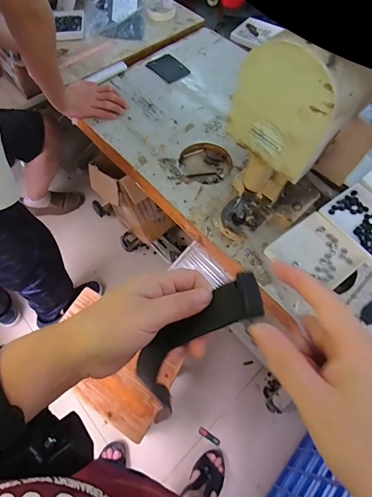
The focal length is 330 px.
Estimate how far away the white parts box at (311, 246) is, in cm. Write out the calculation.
Opposite edges: (264, 250), (371, 261)
Real size ≈ 19.8 cm
Size in pixels = √((371 - 264)² + (261 - 250)²) = 108 px
Depth = focal length × real size / size in pixels = 330 × 19.8 / 108 = 60.5 cm
